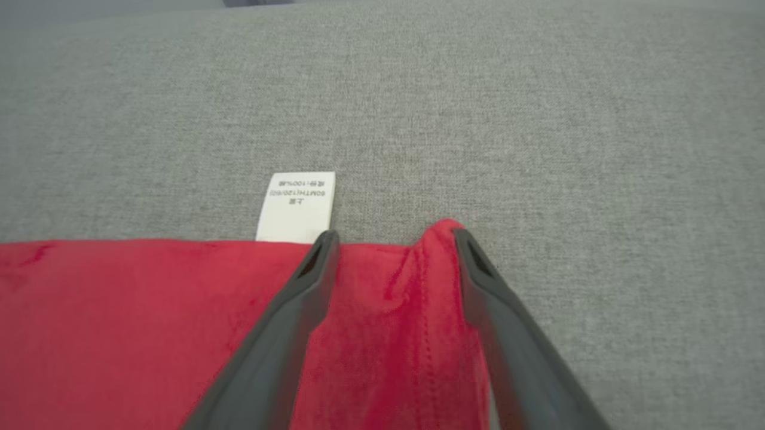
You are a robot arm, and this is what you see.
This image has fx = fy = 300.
The white label measures 0.028 metres across.
The white label at x=296, y=212 and the red garment at x=131, y=312 are 0.067 metres apart.
The red garment is at a depth of 0.102 metres.
